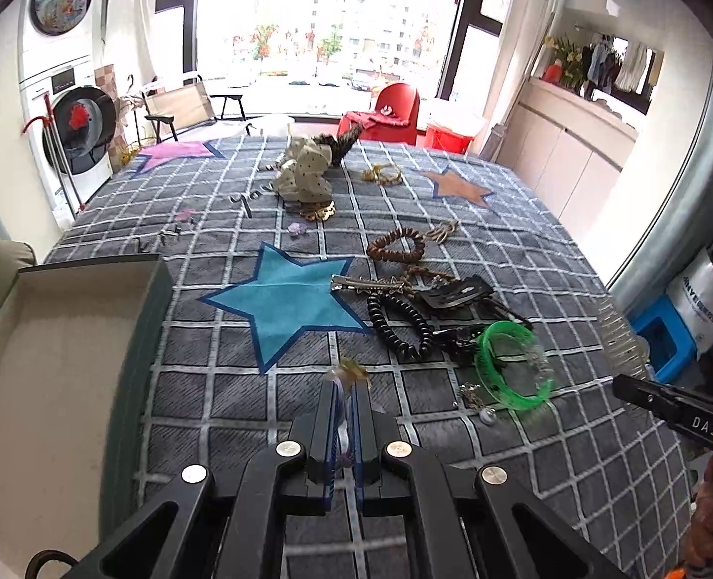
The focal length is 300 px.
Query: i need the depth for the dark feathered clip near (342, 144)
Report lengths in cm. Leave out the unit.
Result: 39.3
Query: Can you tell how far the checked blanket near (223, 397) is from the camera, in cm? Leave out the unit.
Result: 17.4
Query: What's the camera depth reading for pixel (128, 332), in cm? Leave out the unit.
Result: 18.8
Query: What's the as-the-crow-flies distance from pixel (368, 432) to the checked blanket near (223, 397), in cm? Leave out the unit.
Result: 13.6
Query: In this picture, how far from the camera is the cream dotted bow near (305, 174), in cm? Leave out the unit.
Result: 31.6
